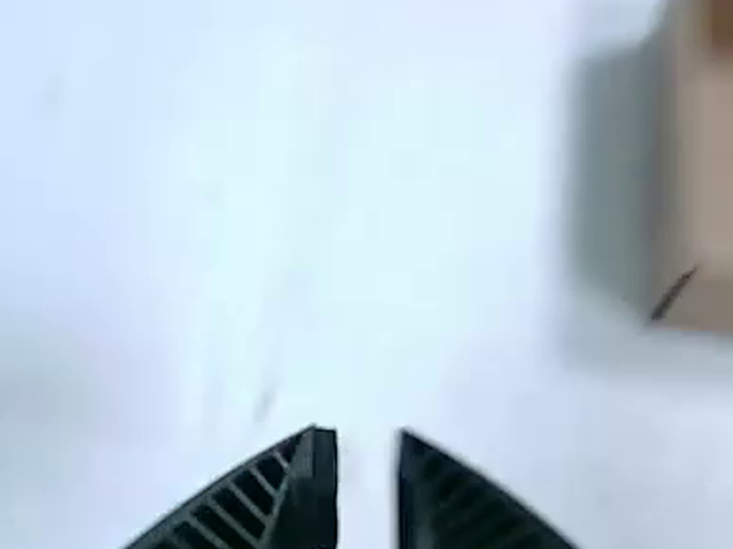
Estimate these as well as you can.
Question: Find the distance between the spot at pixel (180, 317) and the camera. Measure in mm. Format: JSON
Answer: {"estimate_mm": 324}

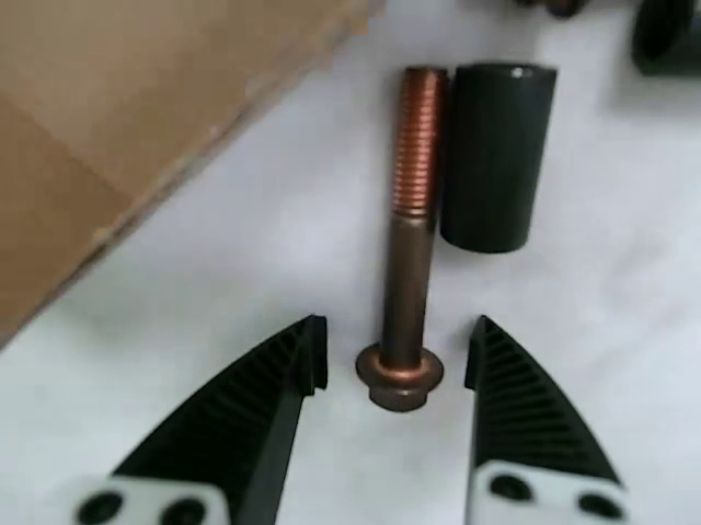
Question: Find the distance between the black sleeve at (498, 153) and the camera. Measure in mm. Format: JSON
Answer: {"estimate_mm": 103}

